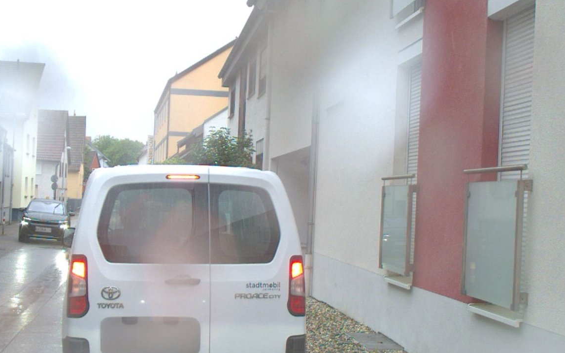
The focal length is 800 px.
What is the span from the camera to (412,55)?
30.2 feet

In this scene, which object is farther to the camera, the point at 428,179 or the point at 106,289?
the point at 428,179

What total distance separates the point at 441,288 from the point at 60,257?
13.4 ft

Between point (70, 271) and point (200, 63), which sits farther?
point (200, 63)

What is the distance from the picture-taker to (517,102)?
22.5 feet

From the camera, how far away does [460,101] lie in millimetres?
7691

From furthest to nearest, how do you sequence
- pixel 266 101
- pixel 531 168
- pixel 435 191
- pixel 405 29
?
pixel 266 101, pixel 405 29, pixel 435 191, pixel 531 168

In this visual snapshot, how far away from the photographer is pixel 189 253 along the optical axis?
5439 millimetres

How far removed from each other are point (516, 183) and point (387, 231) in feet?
9.81

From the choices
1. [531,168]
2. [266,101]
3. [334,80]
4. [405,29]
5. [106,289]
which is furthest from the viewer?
[266,101]

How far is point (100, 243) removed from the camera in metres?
5.34

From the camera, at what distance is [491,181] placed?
23.0 ft

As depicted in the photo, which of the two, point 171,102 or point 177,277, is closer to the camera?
point 177,277

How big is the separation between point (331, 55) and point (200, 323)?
864 cm

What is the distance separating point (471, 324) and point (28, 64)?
56078 millimetres

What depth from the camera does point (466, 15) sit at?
25.2 ft

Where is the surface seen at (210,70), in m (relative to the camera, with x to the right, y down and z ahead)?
(-4.94, -6.90, 54.39)

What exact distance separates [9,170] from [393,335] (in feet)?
143

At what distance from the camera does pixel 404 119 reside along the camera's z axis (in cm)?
958

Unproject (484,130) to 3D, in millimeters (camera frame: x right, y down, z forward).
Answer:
(1764, -379, 7094)

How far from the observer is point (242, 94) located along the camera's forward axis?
27.6 meters

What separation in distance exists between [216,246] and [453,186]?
10.1ft

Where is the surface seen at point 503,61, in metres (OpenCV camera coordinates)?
(1.91, -0.94, 7.04)
